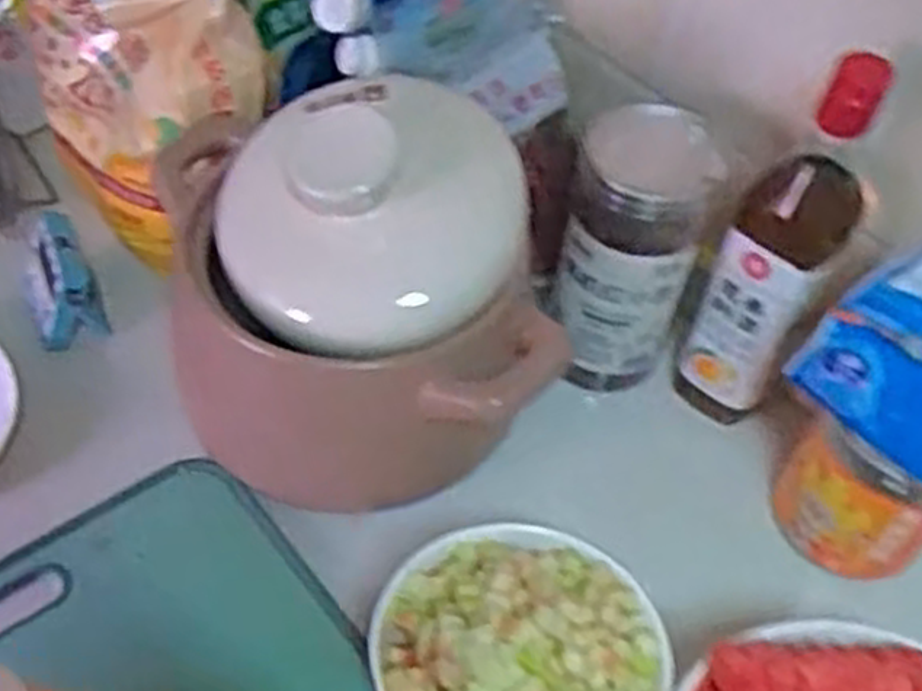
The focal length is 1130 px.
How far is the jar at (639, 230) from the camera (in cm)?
72.4
